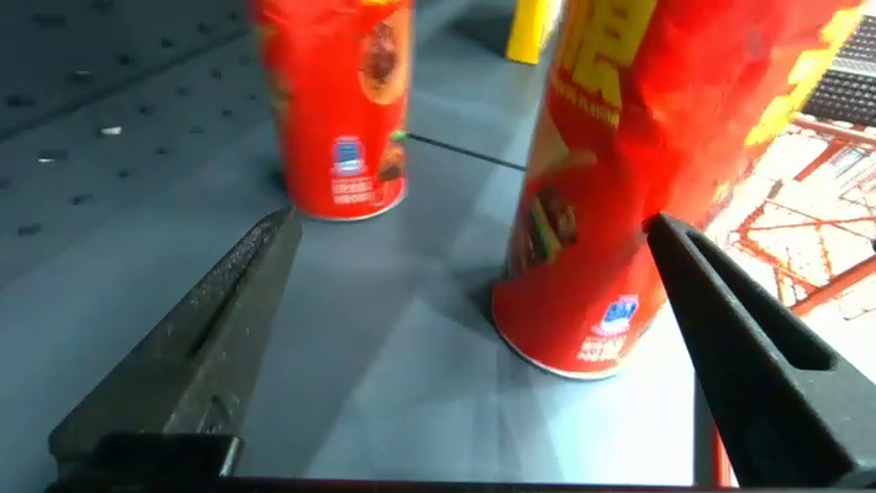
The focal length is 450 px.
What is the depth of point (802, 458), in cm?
7.1
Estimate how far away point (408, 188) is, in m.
0.269
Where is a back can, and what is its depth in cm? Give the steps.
Location: (336, 111)
Edges: (277, 110), (407, 110)
Apparent size = 407 − 277 = 130 px
Physical size ≈ 6.0 cm
Distance from the camera = focal length × physical size ÷ apparent size = 450 × 6.0 ÷ 130 = 20.8 cm
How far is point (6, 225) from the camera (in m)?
0.197
